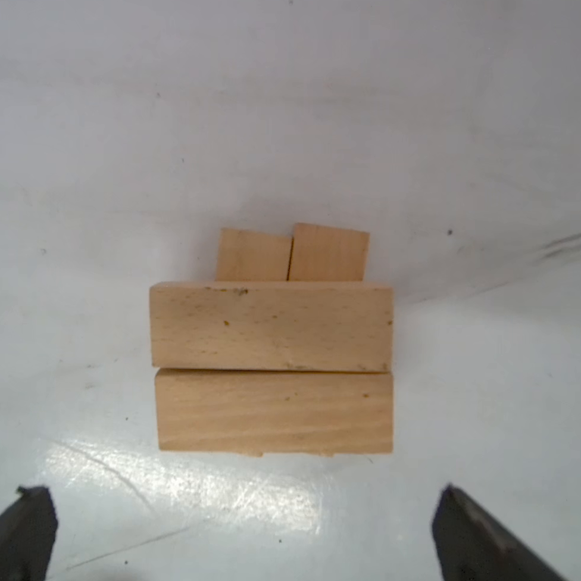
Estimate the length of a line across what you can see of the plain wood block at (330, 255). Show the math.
Actual span ≈ 2.5 cm
Opposite edges: (291, 251), (366, 259)
Span in pixels = sqrt((366 - 291)^2 + (259 - 251)^2) = 75 px
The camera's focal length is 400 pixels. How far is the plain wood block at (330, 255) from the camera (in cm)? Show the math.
Depth = focal length * actual span / span in pixels = 400 * 2.5 / 75 = 13.3 cm
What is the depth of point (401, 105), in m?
0.138
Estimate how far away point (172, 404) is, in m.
0.129
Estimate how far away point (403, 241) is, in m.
0.144
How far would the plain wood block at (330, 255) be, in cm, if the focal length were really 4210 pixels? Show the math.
Depth = focal length * actual span / span in pixels = 4210 * 2.5 / 75 = 140.3 cm
